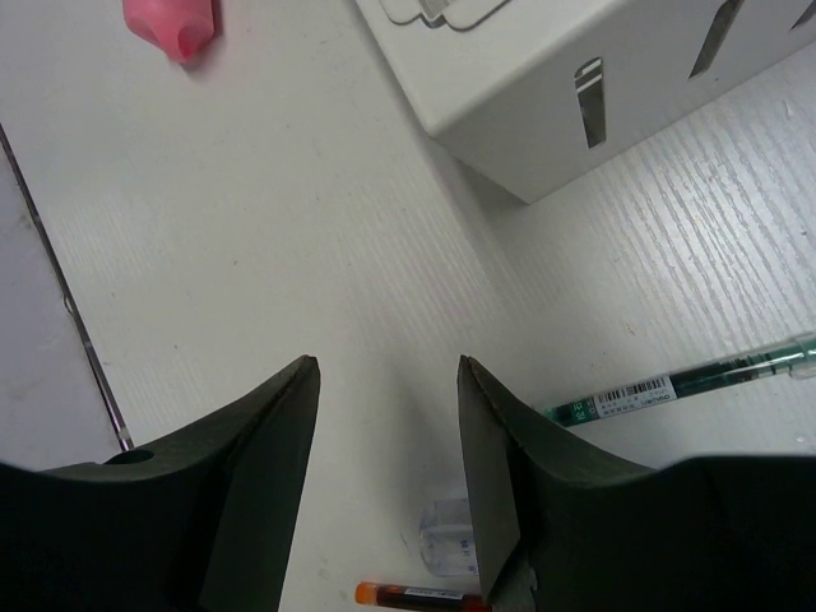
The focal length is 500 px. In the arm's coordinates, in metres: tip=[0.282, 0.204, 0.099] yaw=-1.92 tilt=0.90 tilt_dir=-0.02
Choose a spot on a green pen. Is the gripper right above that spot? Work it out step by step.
Green pen: pixel (792, 357)
Going straight down, the gripper lands at: (465, 340)
Gap right in the picture: about 0.123 m
Gap up in the picture: about 0.001 m
Picture right, in the arm's axes = (cos(yaw), sin(yaw)) = (cos(-1.92), sin(-1.92)) = (-0.342, -0.940)
Picture up, in the arm's axes = (-sin(yaw), cos(yaw)) = (0.940, -0.342)
Move = gap right * picture right + gap up * picture up = 0.123 * (-0.342, -0.940) + 0.001 * (0.940, -0.342) = (-0.041, -0.116) m
Goal = tip + move = (0.282, 0.204) + (-0.041, -0.116) = (0.241, 0.088) m
Length of the move = sqrt((-0.041)^2 + (-0.116)^2) = 0.123 m
Lined up (within 0.02 m)? 0.123 >= 0.02, so no
